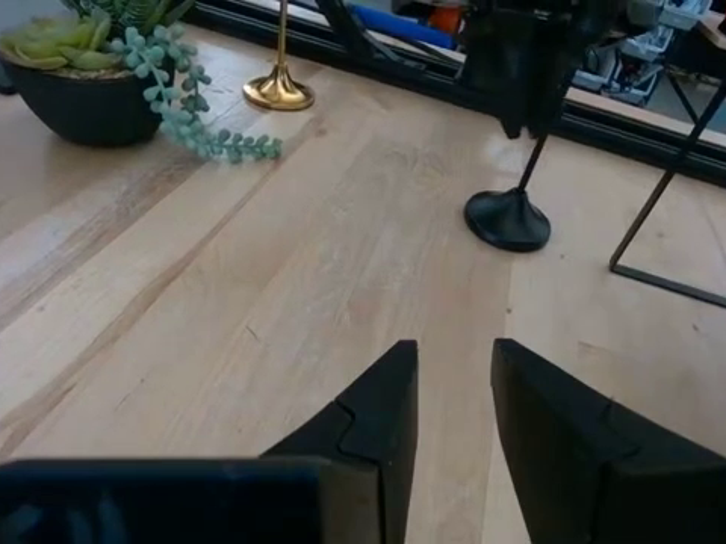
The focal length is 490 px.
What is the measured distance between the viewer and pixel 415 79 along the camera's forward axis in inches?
21.46

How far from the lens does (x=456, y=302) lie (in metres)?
0.30

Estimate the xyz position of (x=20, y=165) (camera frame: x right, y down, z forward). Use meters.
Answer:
(-0.223, -0.070, 0.340)

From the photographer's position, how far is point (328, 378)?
24.7 cm

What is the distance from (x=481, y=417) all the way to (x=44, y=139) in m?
0.35

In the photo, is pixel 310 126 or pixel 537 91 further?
pixel 310 126

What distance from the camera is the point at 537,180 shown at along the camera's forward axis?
0.44 meters

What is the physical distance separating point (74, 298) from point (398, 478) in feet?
0.81

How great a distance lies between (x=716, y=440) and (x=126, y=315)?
1.056 feet

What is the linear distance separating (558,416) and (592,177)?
1.512ft

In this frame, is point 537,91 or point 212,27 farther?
point 212,27

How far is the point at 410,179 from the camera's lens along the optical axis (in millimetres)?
406

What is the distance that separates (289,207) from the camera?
351mm

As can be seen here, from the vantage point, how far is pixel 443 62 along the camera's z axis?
57.6 centimetres

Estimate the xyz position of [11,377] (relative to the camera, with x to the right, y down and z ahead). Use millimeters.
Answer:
(-153, 46, 226)

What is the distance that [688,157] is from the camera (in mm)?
502

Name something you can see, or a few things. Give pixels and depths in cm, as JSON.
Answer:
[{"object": "matt black candle stick holder", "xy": [508, 222], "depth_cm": 35.9}]
